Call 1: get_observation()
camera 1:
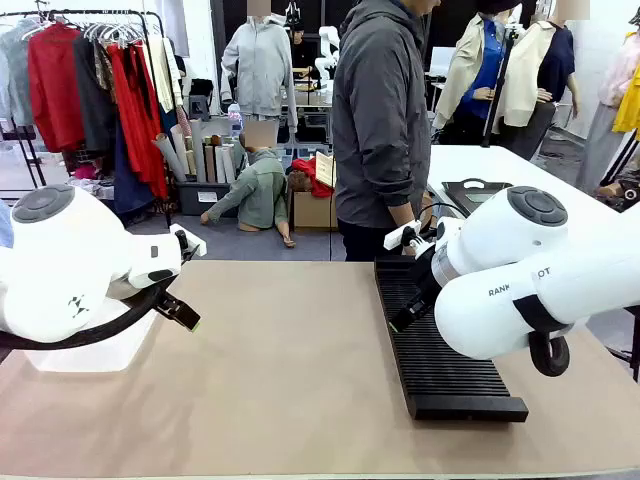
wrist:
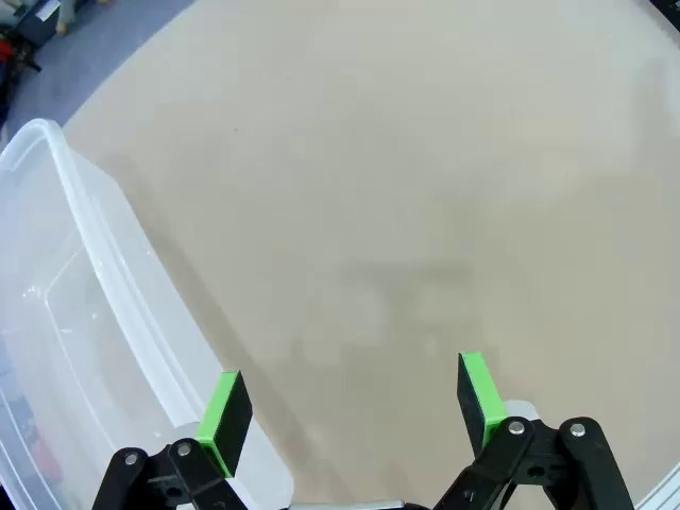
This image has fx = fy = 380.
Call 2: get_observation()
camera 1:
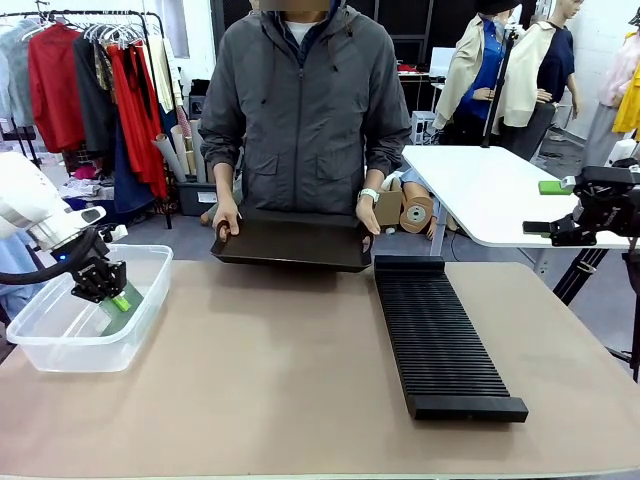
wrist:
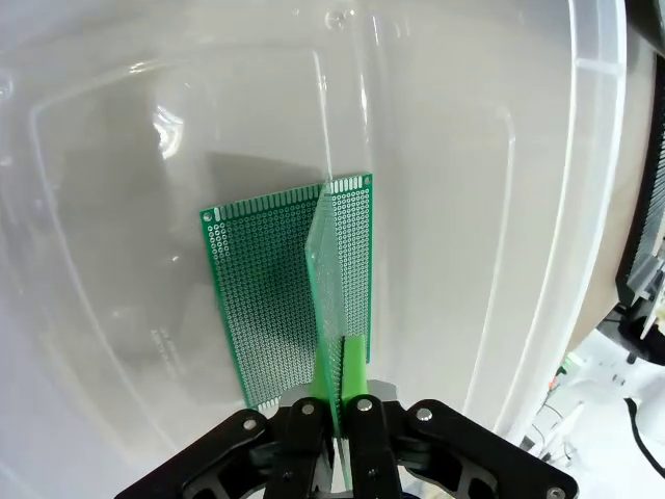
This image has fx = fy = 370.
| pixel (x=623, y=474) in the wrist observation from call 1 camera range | 20.6 cm. |
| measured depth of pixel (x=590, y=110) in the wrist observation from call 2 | 8.8 cm. |
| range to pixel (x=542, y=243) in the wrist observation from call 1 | 23.3 cm. |
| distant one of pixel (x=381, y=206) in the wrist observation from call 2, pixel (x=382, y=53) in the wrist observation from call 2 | Pixel (x=381, y=206) in the wrist observation from call 2. |
